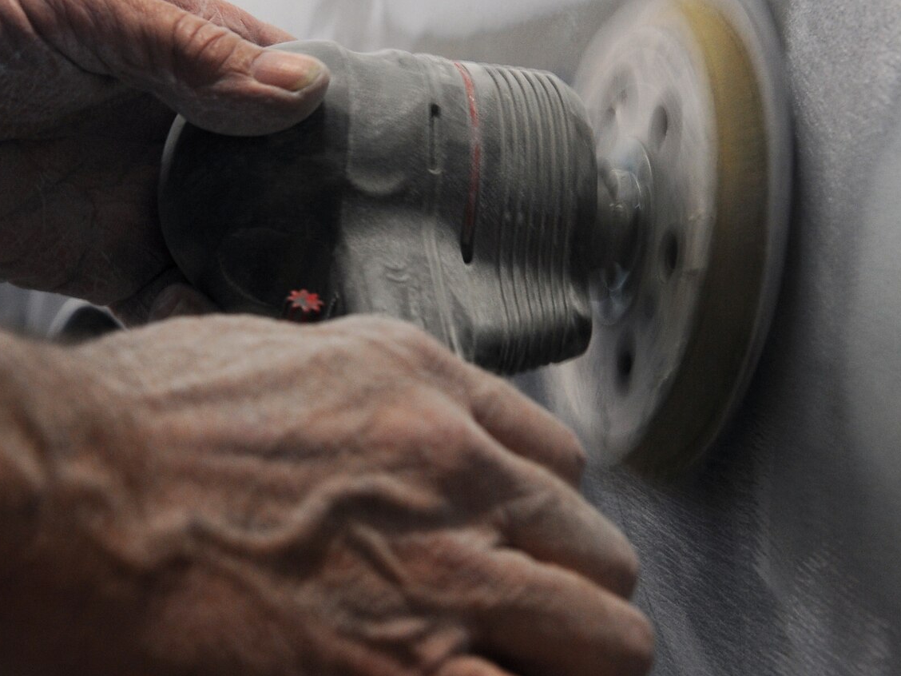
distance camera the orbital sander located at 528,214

About 47.5 centimetres.

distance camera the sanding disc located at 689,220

About 46.7 centimetres.

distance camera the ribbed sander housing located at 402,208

About 46.4 centimetres.

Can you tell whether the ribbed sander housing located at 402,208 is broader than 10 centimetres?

No

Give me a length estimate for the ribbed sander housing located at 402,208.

Probably 12.4 centimetres.

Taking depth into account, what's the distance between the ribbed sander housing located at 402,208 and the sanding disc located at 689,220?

Roughly 8.2 centimetres in a straight line.

